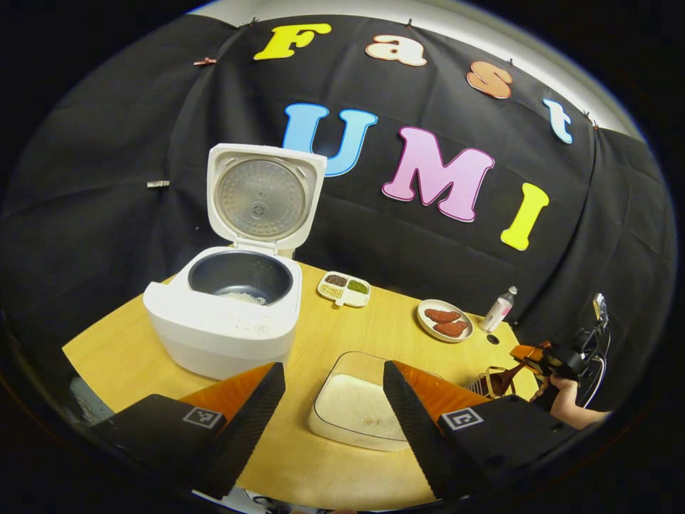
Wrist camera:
Q: Tell me how far into the scene the spot at (x=499, y=355) sits, measured from the camera. [centimeters] Answer in a sentence.
A: Its depth is about 53.8 centimeters.
Q: I want to know how far the spot at (x=315, y=93) is from the spot at (x=499, y=355). [centimeters] Tell me briefly.
A: Roughly 118.3 centimeters.
Q: i need the depth for the spot at (x=448, y=181)
[centimeters] Tell me briefly.
A: 68.2 centimeters, roughly.
Q: Is the spot at (x=181, y=314) out past 50 centimeters from the camera?
A: no
Q: how far away is the spot at (x=409, y=223) from the spot at (x=426, y=212)
[centimeters] Tell me briefly.
A: 7.5 centimeters
Q: nearer the camera? the spot at (x=426, y=212) or the spot at (x=369, y=380)
Answer in a sentence.
A: The spot at (x=369, y=380) is closer.
